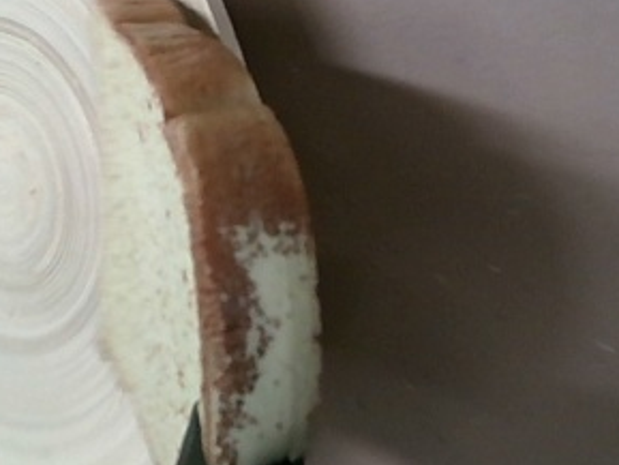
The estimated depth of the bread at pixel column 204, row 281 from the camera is 11.5 centimeters.
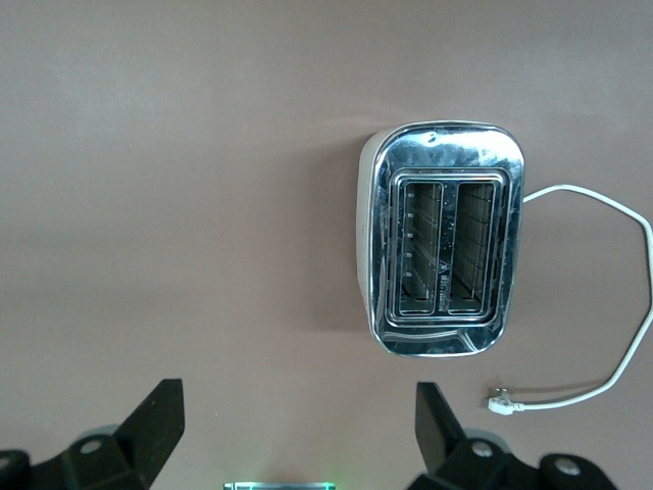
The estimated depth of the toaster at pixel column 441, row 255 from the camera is 40.7 centimeters.
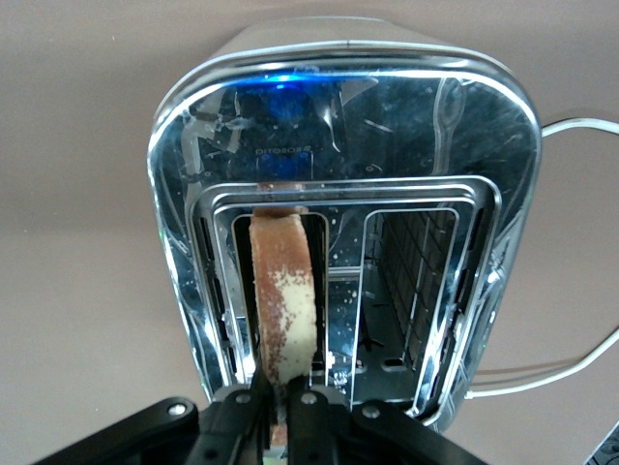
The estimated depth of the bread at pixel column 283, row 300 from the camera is 11.8 centimeters.
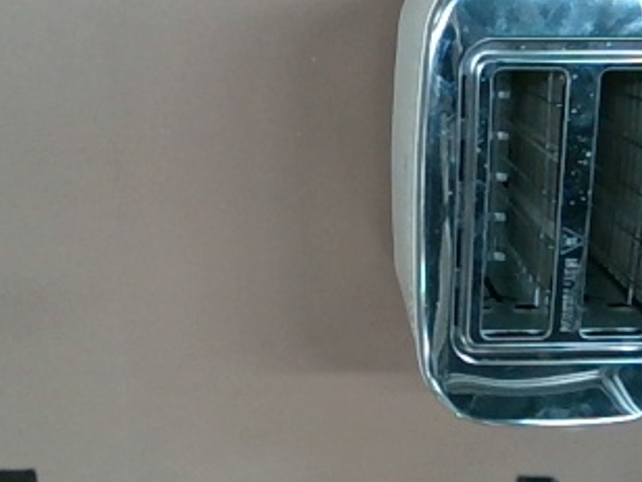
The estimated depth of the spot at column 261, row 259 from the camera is 59.6 centimeters.
